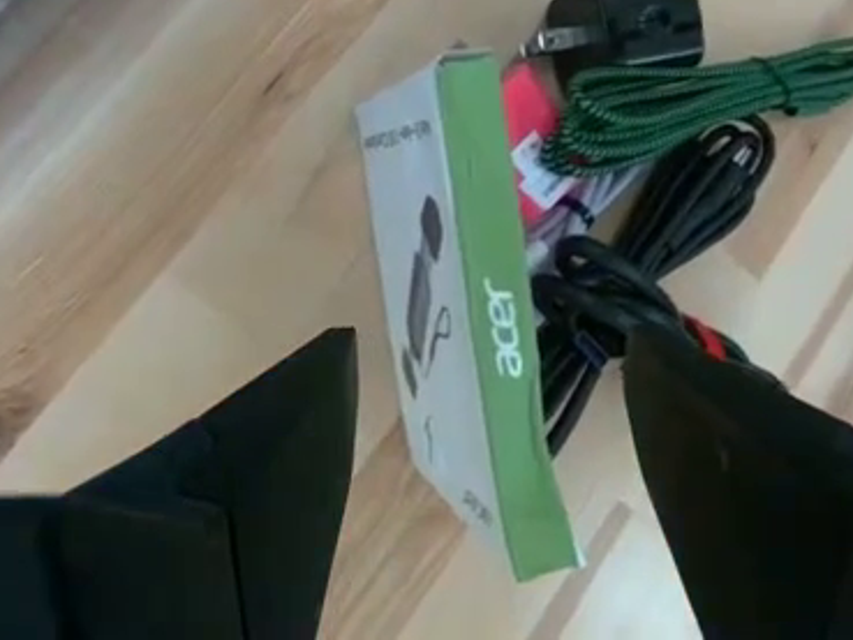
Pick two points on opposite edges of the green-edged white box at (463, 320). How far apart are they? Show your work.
True size ≈ 10.7 cm
Endpoints: (421, 73), (502, 547)
Apparent size = √((502 - 421)² + (547 - 73)²) = 481 px
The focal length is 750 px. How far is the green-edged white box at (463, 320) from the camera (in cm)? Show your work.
Depth = focal length × true size / apparent size = 750 × 10.7 / 481 = 16.7 cm
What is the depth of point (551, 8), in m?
0.253
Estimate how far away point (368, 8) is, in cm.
23.7
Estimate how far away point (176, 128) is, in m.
0.218
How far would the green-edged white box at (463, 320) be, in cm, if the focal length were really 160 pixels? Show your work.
Depth = focal length × true size / apparent size = 160 × 10.7 / 481 = 3.6 cm
